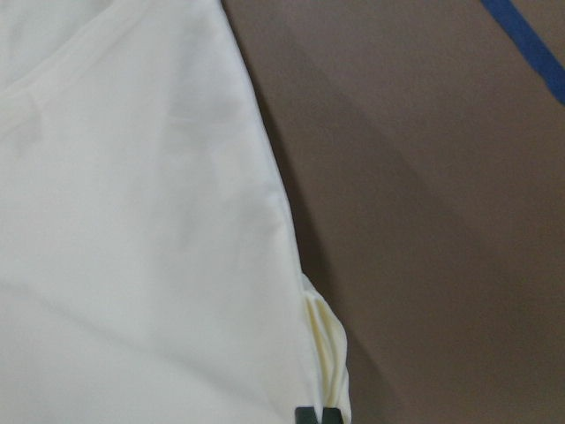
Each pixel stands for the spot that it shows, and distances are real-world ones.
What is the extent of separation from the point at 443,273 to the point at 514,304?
35 millimetres

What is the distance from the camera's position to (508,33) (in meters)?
0.196

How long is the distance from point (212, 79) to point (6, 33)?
0.164 metres

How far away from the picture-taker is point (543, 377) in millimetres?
198

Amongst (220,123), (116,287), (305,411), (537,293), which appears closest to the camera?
(305,411)

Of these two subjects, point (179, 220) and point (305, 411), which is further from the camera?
point (179, 220)

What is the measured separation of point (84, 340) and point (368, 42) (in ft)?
0.868

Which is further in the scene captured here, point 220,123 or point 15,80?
point 15,80

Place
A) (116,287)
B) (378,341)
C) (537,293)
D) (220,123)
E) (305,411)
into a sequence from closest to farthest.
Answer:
1. (305,411)
2. (537,293)
3. (378,341)
4. (220,123)
5. (116,287)

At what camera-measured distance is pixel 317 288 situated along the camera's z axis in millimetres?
232

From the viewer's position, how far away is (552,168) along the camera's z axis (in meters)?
0.193

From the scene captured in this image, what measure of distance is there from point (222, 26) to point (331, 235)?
138 mm

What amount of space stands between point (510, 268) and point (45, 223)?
0.296 meters

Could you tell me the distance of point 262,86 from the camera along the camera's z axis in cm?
23.7

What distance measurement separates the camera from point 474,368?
0.208 m

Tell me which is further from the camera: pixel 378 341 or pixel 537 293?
pixel 378 341

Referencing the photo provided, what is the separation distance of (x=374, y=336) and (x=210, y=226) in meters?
0.111

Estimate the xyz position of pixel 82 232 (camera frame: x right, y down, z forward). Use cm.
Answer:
(-13.8, 1.5, 28.0)

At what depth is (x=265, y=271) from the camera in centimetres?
21.6

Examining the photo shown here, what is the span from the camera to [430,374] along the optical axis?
8.45 inches

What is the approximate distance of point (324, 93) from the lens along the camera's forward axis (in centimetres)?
22.6

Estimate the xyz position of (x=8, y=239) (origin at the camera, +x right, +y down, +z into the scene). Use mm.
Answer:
(-206, 22, 305)

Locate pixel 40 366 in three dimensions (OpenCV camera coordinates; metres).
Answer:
(-0.180, 0.115, 0.300)
